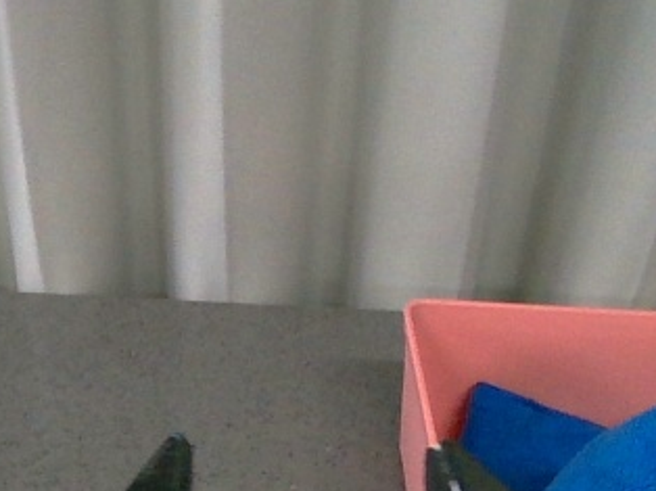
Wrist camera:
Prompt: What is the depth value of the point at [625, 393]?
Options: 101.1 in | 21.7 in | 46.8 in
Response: 21.7 in

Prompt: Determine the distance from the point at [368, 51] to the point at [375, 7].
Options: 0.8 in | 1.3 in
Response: 1.3 in

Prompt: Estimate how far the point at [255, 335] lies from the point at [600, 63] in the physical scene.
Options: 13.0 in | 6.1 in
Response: 13.0 in

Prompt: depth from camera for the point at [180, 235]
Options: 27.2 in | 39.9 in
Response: 27.2 in

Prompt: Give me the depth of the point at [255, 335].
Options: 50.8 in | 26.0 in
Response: 26.0 in

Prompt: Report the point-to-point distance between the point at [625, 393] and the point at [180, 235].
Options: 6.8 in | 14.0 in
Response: 14.0 in

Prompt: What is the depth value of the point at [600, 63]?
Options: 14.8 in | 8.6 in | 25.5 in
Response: 25.5 in

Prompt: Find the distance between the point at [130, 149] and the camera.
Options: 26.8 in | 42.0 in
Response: 26.8 in

